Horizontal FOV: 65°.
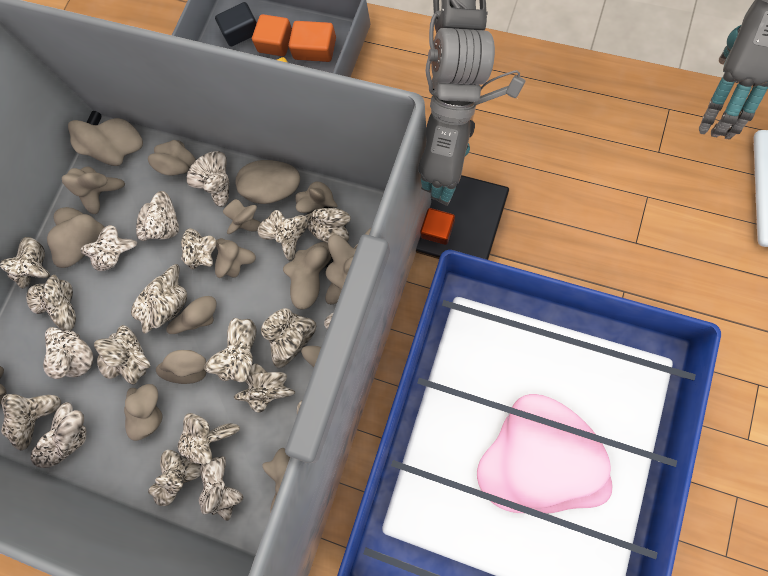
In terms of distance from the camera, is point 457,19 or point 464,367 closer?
point 457,19

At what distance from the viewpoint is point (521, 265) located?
1170mm

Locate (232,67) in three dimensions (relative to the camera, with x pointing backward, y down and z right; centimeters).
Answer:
(-94.1, -34.5, -23.7)

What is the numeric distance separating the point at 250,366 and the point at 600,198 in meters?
0.75

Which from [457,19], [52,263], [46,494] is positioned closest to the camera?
[457,19]

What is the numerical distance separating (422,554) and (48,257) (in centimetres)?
96.4

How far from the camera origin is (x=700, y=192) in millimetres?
1171

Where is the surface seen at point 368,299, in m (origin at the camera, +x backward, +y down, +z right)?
(-0.773, 0.015, -0.020)

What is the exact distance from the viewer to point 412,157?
881 mm

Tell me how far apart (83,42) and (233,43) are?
38.8cm

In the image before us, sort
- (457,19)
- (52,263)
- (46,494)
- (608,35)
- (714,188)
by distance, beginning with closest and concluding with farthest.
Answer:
(457,19) → (46,494) → (714,188) → (52,263) → (608,35)

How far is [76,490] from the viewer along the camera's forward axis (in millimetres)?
1103

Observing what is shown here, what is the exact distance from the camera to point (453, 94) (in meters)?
0.84

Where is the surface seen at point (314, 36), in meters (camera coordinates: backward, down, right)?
(-1.286, -0.539, -0.149)

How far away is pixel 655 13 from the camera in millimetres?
2113

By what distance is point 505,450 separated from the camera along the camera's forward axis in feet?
3.32

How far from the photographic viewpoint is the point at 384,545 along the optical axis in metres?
1.06

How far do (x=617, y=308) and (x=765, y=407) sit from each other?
1.037ft

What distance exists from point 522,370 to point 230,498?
564 millimetres

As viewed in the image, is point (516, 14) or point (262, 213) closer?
point (262, 213)

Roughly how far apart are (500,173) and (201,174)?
60.9 cm

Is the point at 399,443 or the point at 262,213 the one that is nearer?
the point at 399,443

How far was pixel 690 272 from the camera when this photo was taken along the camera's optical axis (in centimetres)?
113.3
